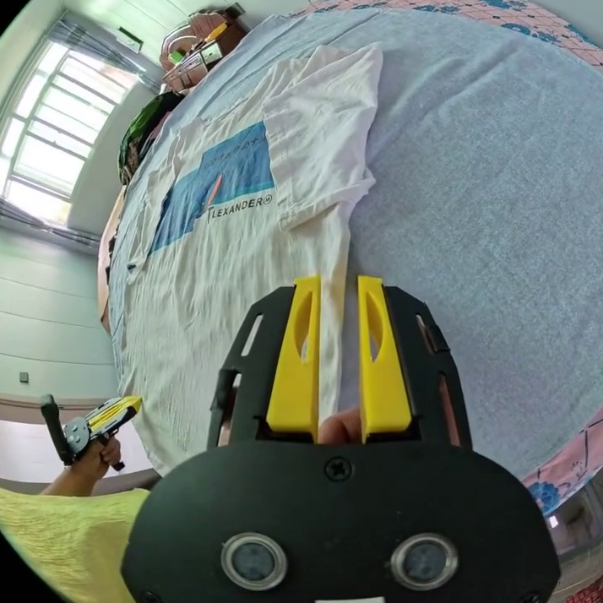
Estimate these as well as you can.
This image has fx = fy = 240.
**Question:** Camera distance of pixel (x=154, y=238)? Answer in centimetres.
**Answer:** Its depth is about 49.8 cm.

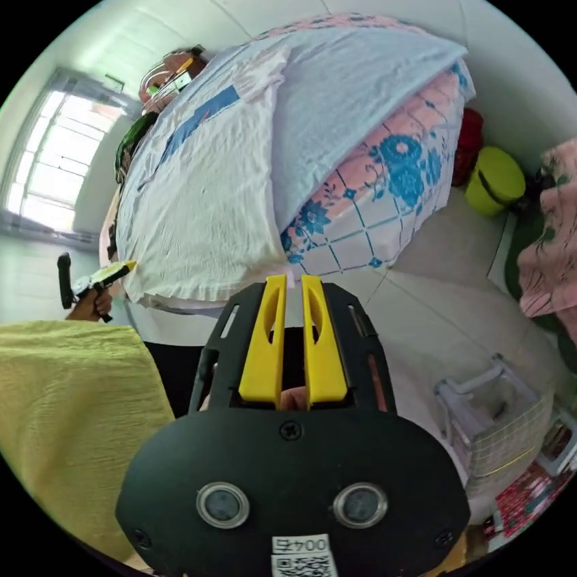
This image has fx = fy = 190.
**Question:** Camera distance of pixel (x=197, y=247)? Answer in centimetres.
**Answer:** Its depth is about 32.5 cm.

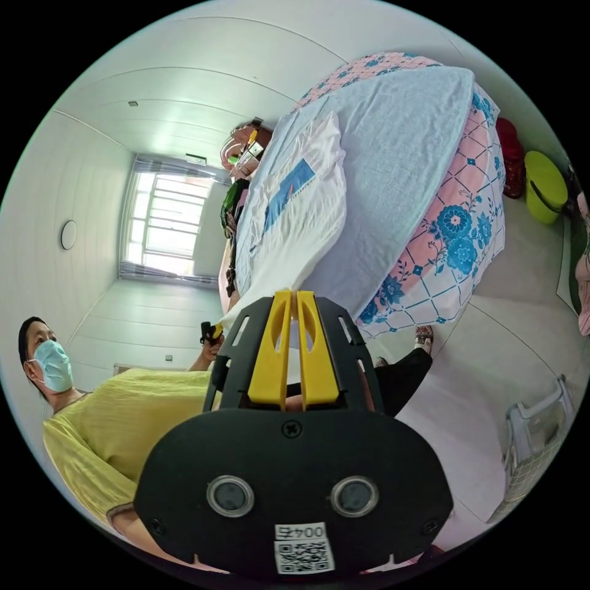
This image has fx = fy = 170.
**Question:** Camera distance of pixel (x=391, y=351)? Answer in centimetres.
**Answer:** Its depth is about 108.4 cm.

